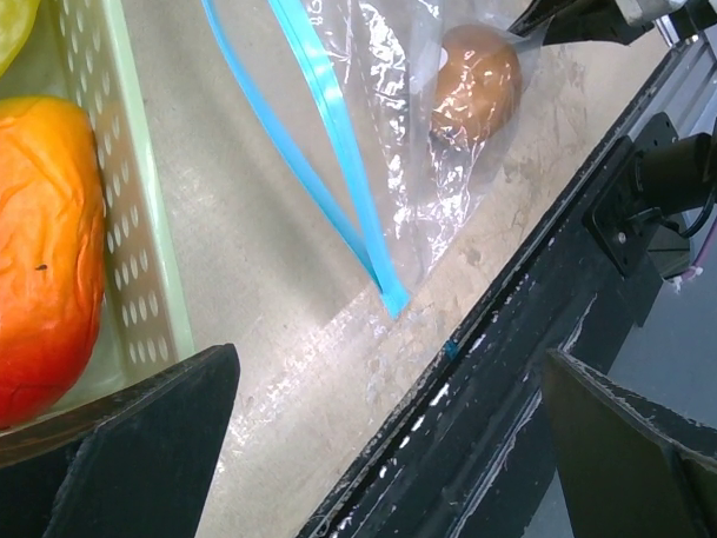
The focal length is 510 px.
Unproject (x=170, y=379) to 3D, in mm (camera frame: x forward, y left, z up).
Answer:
(116, 41, -24)

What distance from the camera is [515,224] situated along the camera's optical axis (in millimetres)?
368

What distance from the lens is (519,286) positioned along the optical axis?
1.166 feet

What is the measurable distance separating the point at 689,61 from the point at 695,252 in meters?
0.248

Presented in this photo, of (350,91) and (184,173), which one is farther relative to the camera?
(350,91)

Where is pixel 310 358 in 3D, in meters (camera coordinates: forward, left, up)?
(0.271, 0.025, -0.047)

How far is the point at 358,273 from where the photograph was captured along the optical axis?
11.56 inches

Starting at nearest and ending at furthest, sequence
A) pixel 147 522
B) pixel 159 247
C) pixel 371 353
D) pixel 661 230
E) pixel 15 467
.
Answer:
pixel 15 467, pixel 147 522, pixel 159 247, pixel 371 353, pixel 661 230

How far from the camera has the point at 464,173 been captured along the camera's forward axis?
1.144 feet

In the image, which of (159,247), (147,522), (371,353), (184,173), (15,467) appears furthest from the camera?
(371,353)

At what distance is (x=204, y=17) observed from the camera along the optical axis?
271mm

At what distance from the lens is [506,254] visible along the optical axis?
358 mm

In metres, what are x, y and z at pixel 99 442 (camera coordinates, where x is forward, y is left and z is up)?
(0.087, 0.042, -0.028)

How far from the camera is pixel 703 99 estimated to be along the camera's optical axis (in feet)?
1.855

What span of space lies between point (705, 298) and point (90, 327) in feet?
1.776

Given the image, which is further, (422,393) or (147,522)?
(422,393)

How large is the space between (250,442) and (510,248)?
0.220m

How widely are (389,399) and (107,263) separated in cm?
16.0

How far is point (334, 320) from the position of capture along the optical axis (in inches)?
11.09

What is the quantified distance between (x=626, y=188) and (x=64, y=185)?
0.425 meters

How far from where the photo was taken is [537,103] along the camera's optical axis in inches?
15.88

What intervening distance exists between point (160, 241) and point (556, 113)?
1.190ft
